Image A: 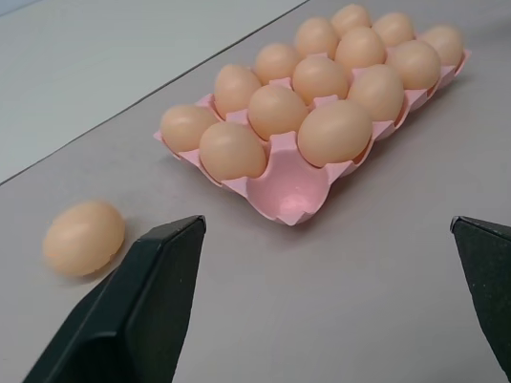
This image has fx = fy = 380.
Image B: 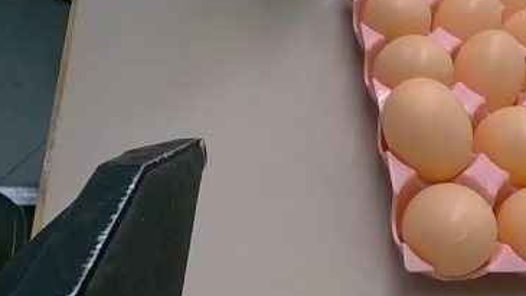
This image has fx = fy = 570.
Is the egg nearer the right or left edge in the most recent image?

Right

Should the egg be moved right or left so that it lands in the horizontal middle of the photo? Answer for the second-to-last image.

Right

